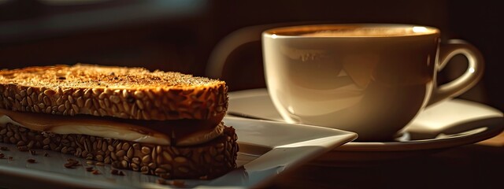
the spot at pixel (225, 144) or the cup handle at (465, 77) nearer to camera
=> spot at pixel (225, 144)
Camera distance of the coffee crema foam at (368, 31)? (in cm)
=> 52.5
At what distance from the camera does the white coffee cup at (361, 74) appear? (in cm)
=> 46.8
